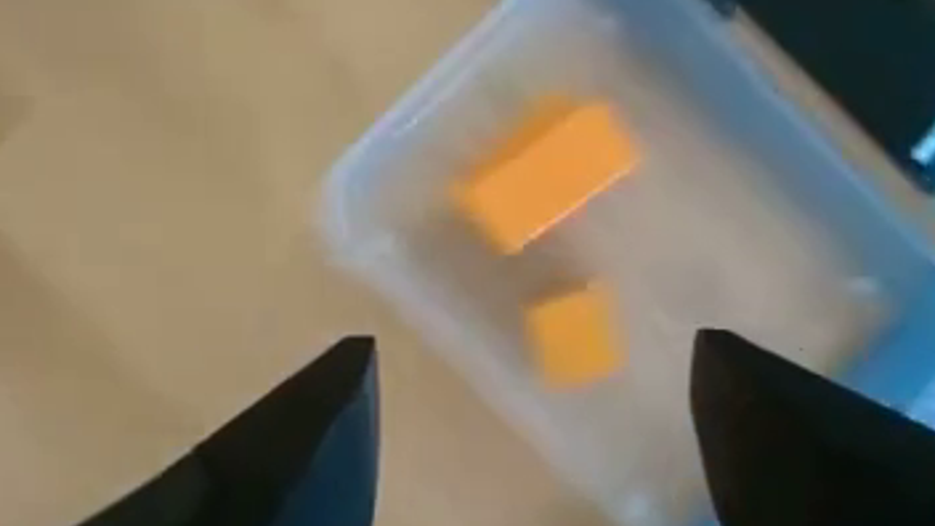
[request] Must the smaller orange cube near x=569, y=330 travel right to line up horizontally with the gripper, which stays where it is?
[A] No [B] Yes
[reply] [A]
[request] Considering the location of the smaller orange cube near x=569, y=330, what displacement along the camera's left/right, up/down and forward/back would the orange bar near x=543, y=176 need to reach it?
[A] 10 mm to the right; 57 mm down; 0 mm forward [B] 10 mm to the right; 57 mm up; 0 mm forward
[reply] [A]
